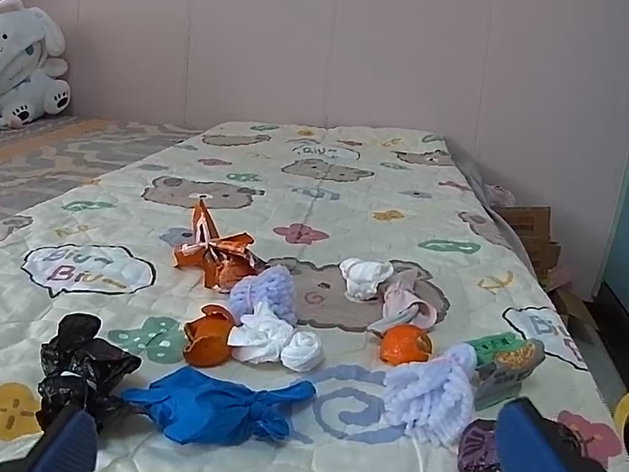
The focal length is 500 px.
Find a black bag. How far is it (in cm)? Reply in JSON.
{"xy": [80, 366], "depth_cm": 34.7}
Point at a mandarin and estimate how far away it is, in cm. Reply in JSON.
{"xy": [406, 343], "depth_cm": 43.5}
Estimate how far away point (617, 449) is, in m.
0.34
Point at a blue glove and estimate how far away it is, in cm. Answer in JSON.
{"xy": [218, 403], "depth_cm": 31.4}
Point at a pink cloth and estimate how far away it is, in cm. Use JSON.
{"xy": [406, 302], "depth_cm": 51.0}
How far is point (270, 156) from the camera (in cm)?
136.9
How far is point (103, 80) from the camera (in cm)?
200.9
